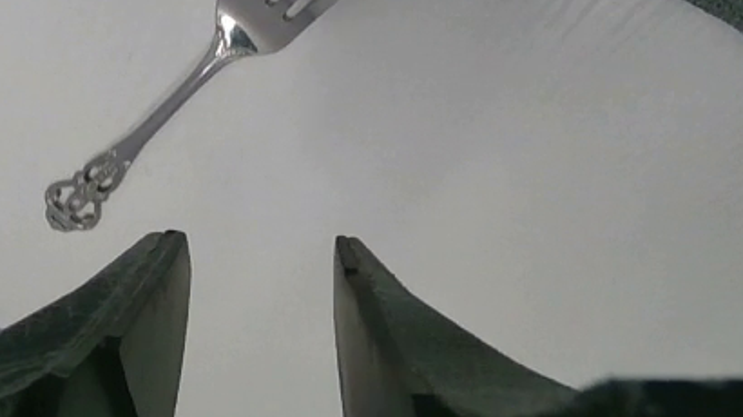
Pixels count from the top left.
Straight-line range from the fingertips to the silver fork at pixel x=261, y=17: 0.10 m.
